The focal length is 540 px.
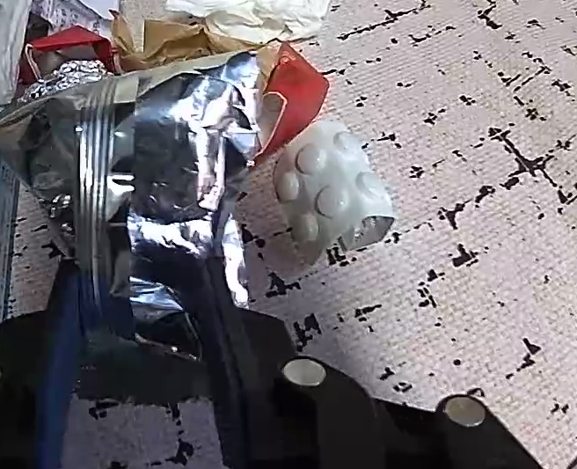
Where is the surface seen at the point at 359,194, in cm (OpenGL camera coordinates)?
(2.2, 1.2, -16.8)

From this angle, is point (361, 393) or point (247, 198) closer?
point (361, 393)

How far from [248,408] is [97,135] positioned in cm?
6.9

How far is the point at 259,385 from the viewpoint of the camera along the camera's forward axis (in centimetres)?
8.7

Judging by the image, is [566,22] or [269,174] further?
[566,22]

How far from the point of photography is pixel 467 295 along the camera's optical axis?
0.579ft

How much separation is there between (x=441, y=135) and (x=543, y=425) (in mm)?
117

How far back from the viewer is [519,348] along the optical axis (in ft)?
0.544

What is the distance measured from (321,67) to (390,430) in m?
0.180

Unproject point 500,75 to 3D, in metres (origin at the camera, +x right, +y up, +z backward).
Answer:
(0.100, 0.065, -0.226)

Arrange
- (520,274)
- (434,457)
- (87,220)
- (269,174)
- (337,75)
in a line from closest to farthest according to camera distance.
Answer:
(434,457) < (87,220) < (520,274) < (269,174) < (337,75)

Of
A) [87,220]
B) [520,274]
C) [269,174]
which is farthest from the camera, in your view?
[269,174]

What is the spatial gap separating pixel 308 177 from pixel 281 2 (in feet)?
0.316

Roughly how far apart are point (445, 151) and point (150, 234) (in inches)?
5.22

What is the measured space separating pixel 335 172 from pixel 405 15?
0.121 m

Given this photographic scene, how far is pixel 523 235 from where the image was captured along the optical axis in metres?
0.187

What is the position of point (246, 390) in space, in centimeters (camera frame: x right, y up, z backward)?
(-0.6, -2.5, -8.5)

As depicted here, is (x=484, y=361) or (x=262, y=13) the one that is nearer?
(x=484, y=361)

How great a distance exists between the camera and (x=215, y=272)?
11.5 centimetres

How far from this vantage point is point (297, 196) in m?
0.183

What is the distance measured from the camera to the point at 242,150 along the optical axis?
0.127 metres

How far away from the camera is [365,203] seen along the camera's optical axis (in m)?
0.166

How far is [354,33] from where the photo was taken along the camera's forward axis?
24.2 cm
